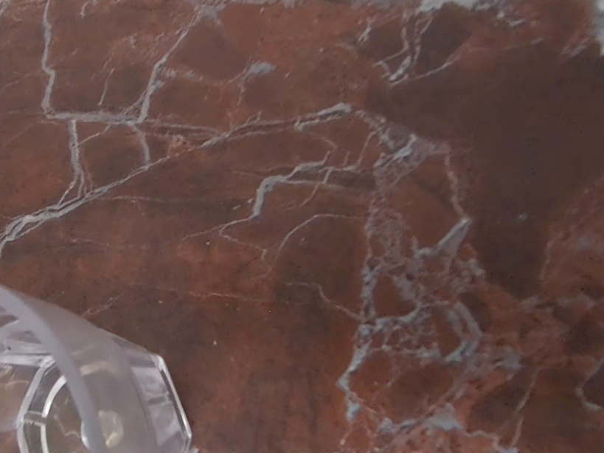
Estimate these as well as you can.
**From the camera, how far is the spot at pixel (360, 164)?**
7.1 inches

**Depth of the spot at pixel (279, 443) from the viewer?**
6.5 inches

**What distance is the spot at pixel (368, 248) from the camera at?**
6.9 inches

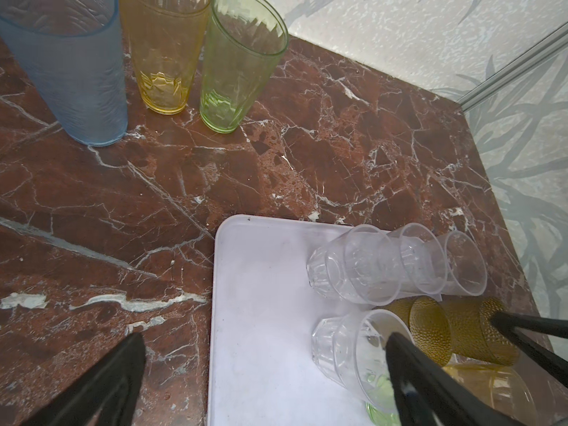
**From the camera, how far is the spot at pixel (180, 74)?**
10.6 inches

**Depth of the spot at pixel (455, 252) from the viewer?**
15.5 inches

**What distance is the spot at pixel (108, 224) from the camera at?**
9.7 inches

